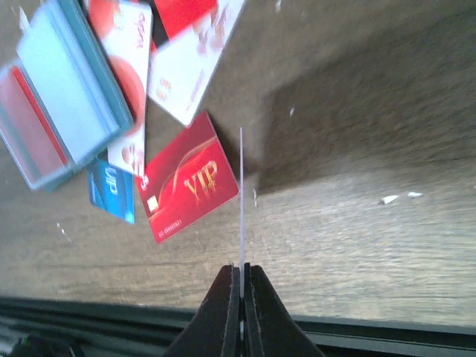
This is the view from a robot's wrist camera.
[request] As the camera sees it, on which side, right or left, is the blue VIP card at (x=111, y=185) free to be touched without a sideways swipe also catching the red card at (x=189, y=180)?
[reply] left
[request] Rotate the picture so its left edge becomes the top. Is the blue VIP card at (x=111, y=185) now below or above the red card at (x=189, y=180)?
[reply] above
